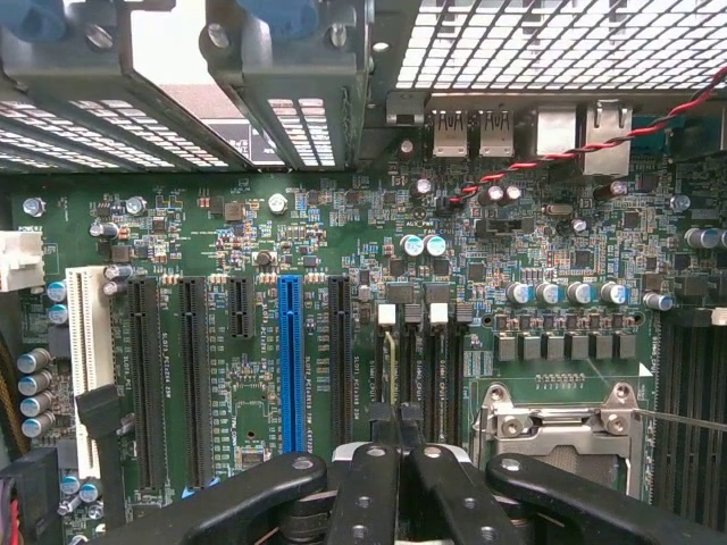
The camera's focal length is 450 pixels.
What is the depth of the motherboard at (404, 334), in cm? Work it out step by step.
True span ≈ 26.7 cm
Endpoints: (34, 359), (659, 317)
Apparent span = √((659 − 34)² + (359 − 317)²) = 626 px
Depth = focal length × true span / apparent span = 450 × 26.7 / 626 = 19.2 cm
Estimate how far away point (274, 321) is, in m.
0.191
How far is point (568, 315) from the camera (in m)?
0.193
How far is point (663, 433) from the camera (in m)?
0.196
